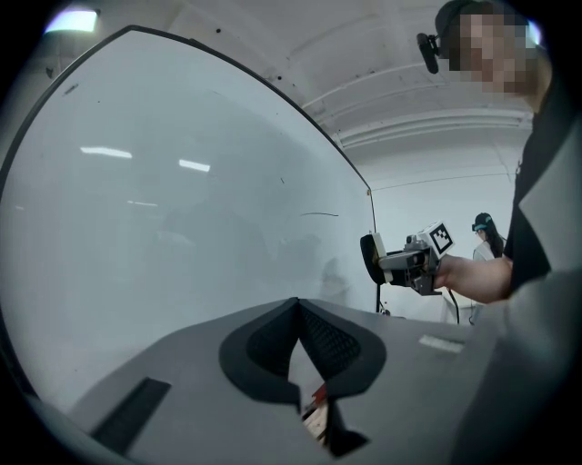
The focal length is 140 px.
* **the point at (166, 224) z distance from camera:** 11.6 cm
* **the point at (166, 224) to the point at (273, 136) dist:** 24.8 cm
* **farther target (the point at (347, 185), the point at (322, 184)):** the point at (347, 185)
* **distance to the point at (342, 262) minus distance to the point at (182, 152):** 28.2 cm
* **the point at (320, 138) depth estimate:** 41.5 cm
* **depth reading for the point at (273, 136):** 24.7 cm
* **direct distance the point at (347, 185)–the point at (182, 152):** 56.1 cm
